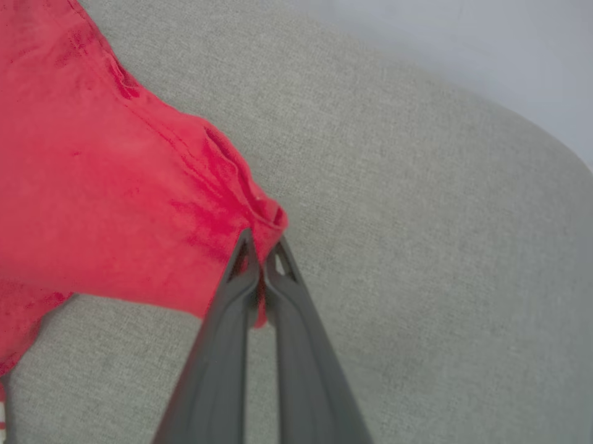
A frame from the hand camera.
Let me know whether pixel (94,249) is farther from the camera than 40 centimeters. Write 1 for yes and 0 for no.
0

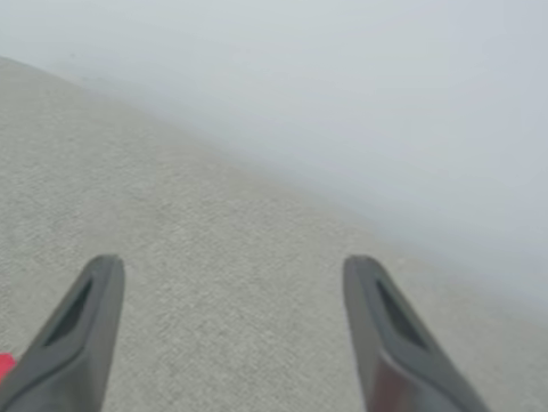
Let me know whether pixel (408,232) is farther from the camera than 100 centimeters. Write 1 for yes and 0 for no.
0

